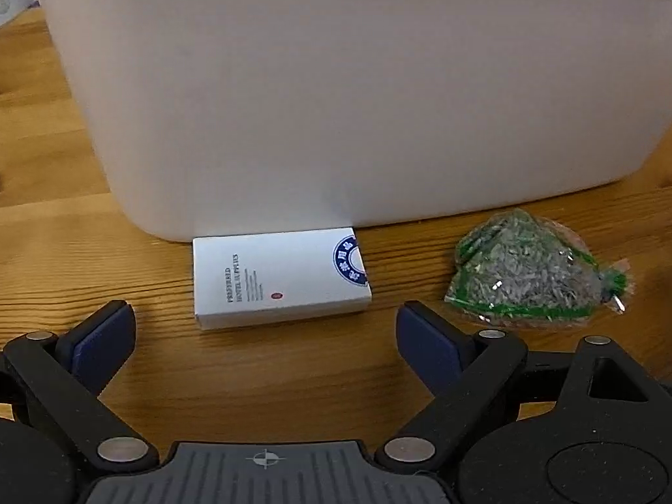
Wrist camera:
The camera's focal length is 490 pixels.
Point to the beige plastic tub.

(x=366, y=78)

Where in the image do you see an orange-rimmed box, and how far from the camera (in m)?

I can't find the orange-rimmed box in this picture.

